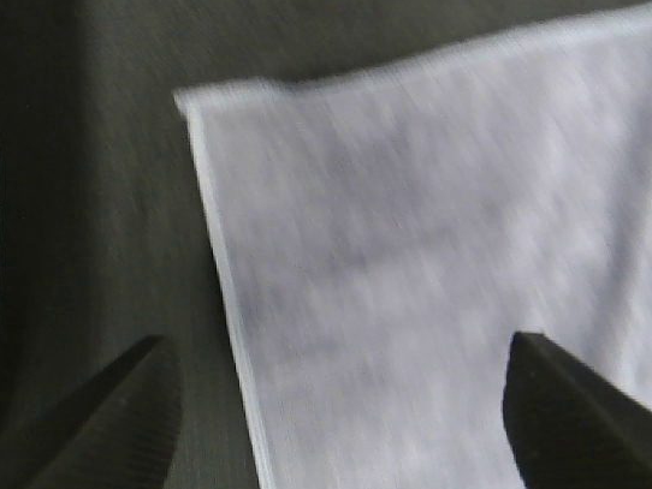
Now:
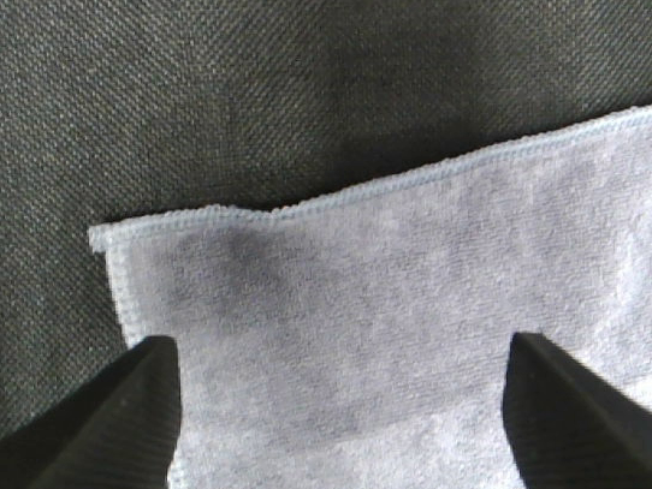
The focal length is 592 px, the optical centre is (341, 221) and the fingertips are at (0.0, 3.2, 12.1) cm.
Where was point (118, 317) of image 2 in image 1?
[195, 167]
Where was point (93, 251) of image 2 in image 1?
[175, 107]
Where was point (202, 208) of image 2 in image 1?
[250, 78]
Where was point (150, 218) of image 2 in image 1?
[215, 83]
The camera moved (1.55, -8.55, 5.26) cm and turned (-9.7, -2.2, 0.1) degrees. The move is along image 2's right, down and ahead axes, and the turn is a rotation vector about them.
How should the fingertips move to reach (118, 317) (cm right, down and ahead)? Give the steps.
Match in image 1: (195, 167)
Lens distortion: small
With the camera's turn undone = (195, 167) rotated by (9.7, 2.2, -0.1) degrees = (215, 65)
Shift in y = 65 - 317 = -252 px
Pixels from centre = 65 - 221 = -156 px
Depth = (focal length * move down - pixels from centre * move ahead) / shift = (592 * (-8.55) - (-156) * 5.26) / (-252) = (-5061.6 - (-820.56)) / (-252) = -4241.04 / (-252) = 16.8 cm
Right of the camera = (x - centre x) * depth / focal length = (118 - 341) * 16.8 / 592 = -6.3 cm
Down from the camera = (y - centre y) * depth / focal length = (317 - 221) * 16.8 / 592 = 2.7 cm
Offset = (right, down, depth) - fingertips = (-6.3, 2.7, 16.8) - (0.0, 3.2, 12.1) = (-6.3, -0.5, 4.7) cm
Between the fingers? no
